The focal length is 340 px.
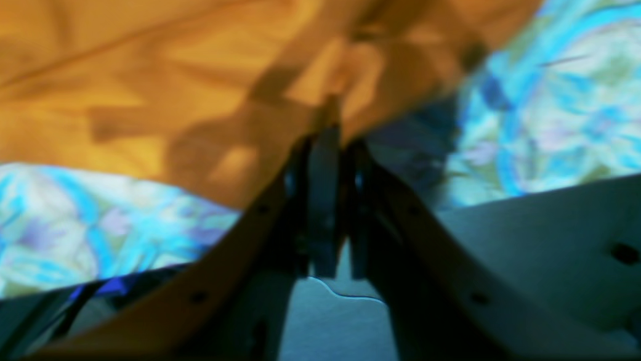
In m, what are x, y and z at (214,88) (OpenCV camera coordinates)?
(-0.035, -0.031, 0.114)

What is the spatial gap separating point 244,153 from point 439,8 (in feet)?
0.264

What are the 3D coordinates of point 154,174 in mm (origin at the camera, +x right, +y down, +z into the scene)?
(-60, -2, 124)

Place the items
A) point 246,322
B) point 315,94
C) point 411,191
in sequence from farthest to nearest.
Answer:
point 315,94 > point 411,191 > point 246,322

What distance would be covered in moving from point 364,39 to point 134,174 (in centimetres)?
9.4

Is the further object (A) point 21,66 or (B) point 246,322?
(A) point 21,66

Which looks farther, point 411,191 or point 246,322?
point 411,191

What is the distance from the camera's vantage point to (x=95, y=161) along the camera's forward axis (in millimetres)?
123

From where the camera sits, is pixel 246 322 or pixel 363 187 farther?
pixel 363 187

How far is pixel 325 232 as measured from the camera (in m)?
0.091

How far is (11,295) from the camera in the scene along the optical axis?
0.478 feet

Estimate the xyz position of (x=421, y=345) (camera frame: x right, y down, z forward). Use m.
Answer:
(0.022, 0.035, 0.071)

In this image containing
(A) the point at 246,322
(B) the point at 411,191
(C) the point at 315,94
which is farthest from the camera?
(C) the point at 315,94

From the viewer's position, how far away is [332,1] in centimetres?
10.4

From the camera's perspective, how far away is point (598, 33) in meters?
0.120

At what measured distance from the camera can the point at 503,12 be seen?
0.112 metres

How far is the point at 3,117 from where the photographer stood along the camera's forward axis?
0.115 m

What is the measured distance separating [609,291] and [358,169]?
1246mm

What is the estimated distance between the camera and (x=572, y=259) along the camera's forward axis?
0.908 m

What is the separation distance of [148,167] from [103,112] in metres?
0.022

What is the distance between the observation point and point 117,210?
0.441ft

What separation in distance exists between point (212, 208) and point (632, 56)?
0.565 ft

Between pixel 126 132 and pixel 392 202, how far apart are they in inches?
3.60
